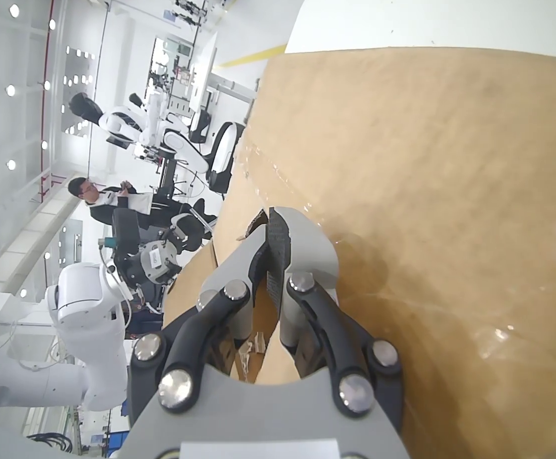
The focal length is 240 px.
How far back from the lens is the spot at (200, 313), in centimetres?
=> That's 7.7 centimetres.
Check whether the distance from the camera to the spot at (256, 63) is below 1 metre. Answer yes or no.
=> no
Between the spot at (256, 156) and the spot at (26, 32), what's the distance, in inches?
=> Approximately 292.1 inches.
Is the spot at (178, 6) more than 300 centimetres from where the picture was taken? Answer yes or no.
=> yes
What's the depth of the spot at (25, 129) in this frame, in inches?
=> Roughly 184.8 inches.
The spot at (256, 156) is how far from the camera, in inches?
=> 9.0 inches from the camera.
